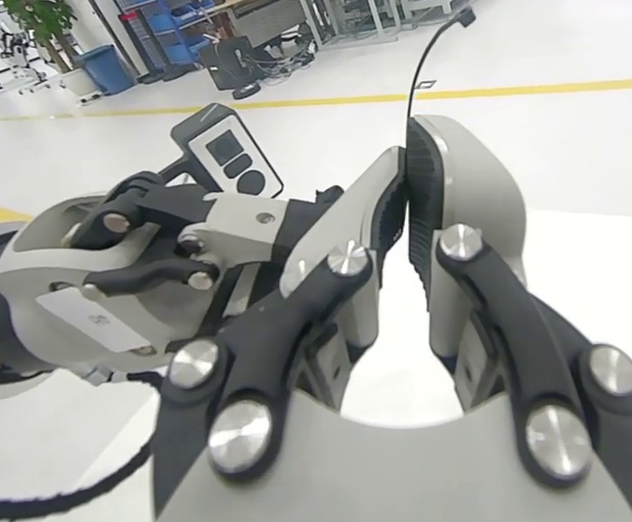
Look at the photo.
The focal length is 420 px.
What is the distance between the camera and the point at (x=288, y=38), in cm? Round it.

Maybe 385 centimetres.

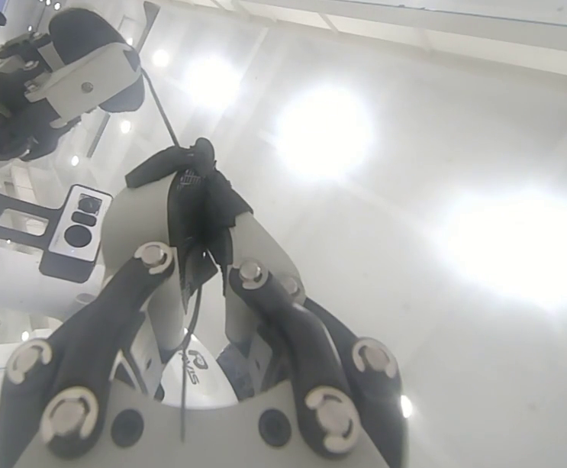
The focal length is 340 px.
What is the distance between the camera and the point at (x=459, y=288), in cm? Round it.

Maybe 280 centimetres.

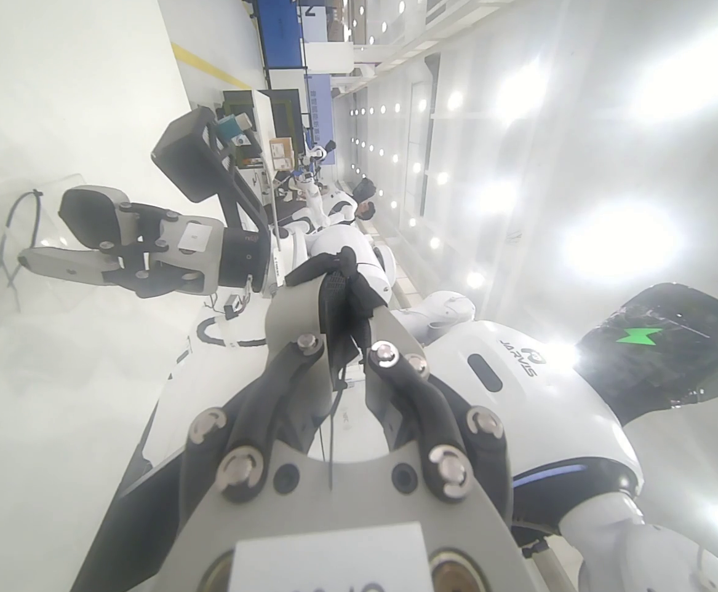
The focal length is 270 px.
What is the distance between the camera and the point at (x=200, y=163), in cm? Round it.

Maybe 15 centimetres.

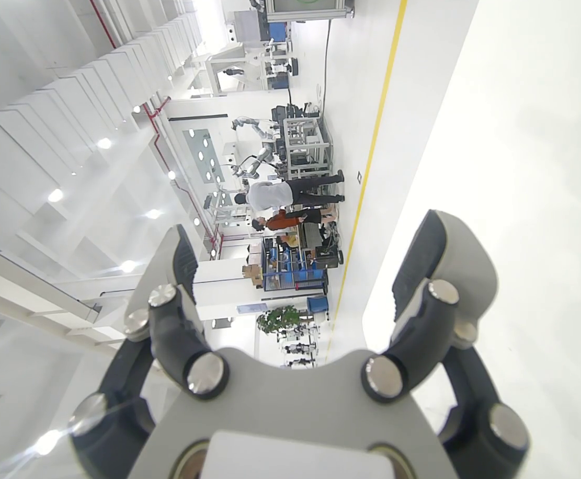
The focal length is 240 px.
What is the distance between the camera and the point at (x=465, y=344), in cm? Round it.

Maybe 7 centimetres.

